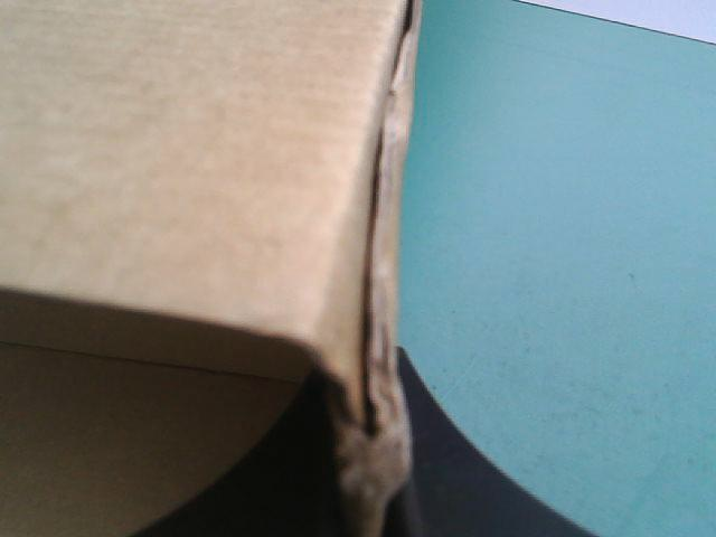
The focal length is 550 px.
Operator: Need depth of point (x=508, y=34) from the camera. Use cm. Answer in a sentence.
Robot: Measured from the camera, point (x=508, y=34) is 38.7 centimetres away.
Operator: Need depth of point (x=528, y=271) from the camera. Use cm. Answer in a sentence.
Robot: Measured from the camera, point (x=528, y=271) is 27.8 centimetres away.
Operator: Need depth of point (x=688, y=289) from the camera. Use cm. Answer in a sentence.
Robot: Measured from the camera, point (x=688, y=289) is 27.2 centimetres away.
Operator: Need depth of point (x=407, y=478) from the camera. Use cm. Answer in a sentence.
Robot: Measured from the camera, point (x=407, y=478) is 7.3 centimetres away.
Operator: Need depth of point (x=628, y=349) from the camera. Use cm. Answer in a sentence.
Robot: Measured from the camera, point (x=628, y=349) is 25.5 centimetres away.
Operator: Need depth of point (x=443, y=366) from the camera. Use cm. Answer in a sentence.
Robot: Measured from the camera, point (x=443, y=366) is 24.9 centimetres away.
